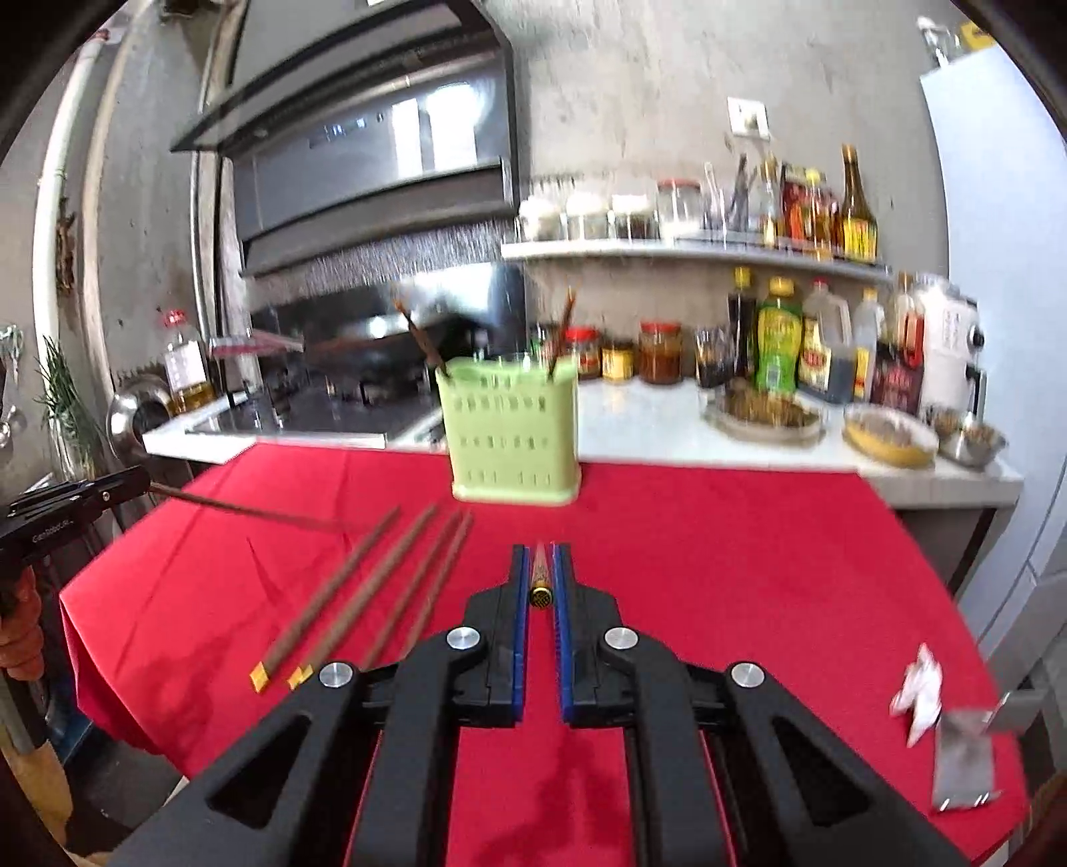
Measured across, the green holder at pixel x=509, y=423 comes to 13 centimeters.
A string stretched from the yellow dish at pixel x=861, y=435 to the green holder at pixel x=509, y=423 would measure 51 centimeters.
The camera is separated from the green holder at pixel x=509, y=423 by 41 centimeters.
